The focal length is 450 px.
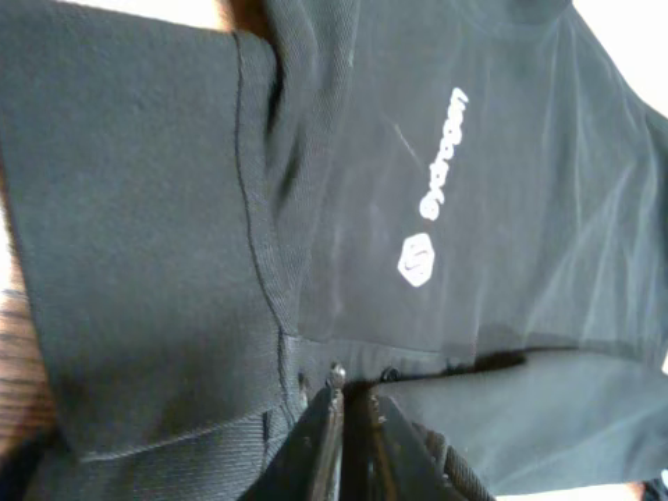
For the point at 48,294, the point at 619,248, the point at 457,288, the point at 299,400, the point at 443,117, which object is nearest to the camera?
the point at 48,294

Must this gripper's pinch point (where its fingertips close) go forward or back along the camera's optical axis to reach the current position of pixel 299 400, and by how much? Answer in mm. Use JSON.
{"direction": "forward", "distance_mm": 48}

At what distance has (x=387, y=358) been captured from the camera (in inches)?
8.33

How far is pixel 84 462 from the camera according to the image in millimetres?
116

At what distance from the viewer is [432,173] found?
8.44 inches

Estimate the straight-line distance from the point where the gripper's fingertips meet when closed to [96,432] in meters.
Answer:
0.068

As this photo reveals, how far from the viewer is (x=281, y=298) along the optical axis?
14.4cm

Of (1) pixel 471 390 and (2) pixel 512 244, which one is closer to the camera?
(1) pixel 471 390

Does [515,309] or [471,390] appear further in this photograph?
[515,309]

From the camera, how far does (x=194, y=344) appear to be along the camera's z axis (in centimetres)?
12.8

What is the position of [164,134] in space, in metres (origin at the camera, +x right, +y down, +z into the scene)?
(-0.045, -0.031, 0.123)

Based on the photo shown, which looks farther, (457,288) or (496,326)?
(496,326)

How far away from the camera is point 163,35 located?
0.121 m

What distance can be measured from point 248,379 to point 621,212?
0.350 meters

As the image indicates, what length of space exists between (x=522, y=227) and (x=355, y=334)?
0.448 feet

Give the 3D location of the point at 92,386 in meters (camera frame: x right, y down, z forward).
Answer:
(-0.061, 0.035, 0.118)

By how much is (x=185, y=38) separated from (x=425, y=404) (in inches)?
7.04

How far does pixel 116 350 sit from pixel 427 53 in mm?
173

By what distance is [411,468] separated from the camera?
0.061 meters

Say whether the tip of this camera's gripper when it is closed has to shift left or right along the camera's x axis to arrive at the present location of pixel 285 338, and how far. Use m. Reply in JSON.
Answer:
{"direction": "left", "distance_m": 0.019}

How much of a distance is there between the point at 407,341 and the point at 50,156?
0.163 meters

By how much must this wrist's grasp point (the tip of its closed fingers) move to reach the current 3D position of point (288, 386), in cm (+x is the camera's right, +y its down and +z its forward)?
(-1.8, 0.7, 4.3)

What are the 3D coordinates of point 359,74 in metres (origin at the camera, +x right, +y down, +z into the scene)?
(0.011, -0.071, 0.181)

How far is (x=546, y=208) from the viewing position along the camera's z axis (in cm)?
28.3

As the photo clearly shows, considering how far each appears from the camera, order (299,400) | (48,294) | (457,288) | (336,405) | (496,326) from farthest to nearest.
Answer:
(496,326) → (457,288) → (299,400) → (48,294) → (336,405)

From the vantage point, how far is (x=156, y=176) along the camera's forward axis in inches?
4.86

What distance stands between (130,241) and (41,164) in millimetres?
27
